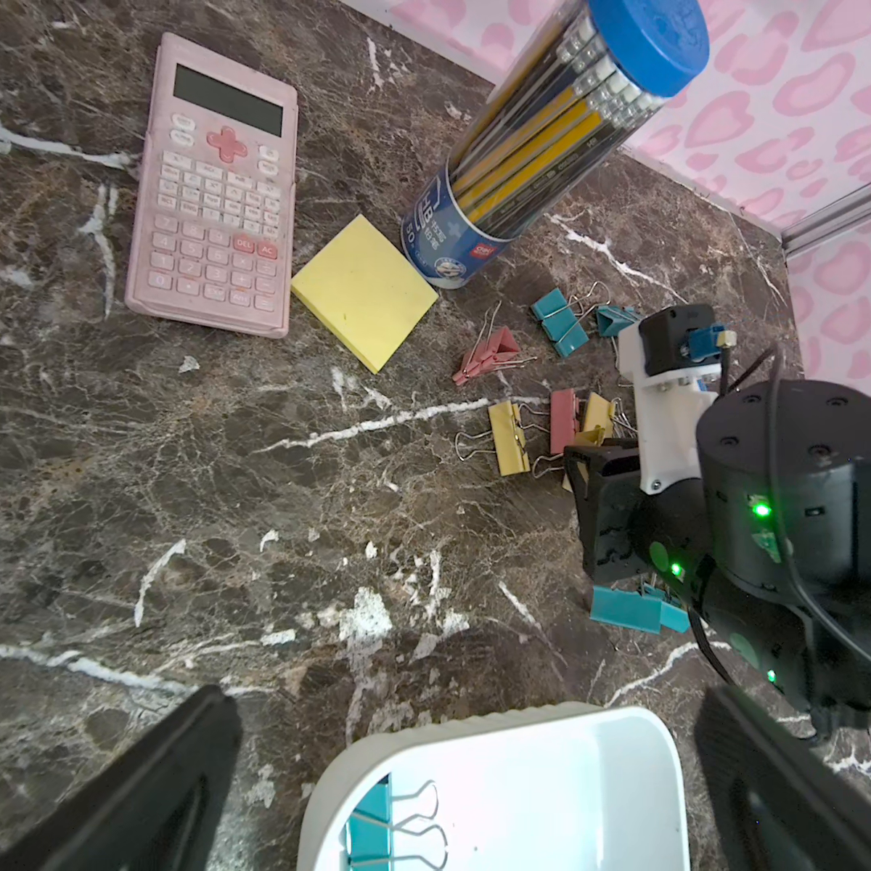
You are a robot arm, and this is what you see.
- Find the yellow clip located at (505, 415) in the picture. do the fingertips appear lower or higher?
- lower
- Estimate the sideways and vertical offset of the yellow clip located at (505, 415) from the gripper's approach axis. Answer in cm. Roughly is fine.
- right by 3 cm and down by 7 cm
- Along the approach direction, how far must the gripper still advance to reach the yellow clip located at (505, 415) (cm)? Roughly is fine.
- 27 cm
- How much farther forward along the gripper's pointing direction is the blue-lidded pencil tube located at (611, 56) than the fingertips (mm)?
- 192 mm
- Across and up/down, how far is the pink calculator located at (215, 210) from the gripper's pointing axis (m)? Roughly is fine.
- left by 0.14 m and up by 0.07 m
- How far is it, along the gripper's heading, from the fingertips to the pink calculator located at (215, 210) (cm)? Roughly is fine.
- 24 cm
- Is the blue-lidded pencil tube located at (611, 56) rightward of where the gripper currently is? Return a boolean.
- true
